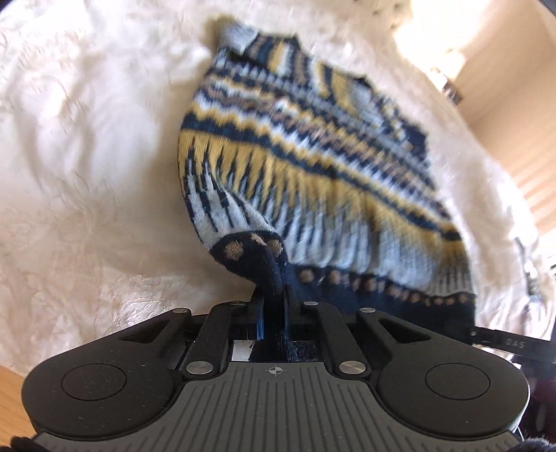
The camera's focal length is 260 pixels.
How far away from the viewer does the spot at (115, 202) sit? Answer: 0.154 m
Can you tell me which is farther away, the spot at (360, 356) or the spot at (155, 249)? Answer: the spot at (155, 249)
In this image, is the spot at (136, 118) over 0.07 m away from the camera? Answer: yes
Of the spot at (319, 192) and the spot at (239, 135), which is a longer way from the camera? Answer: the spot at (319, 192)
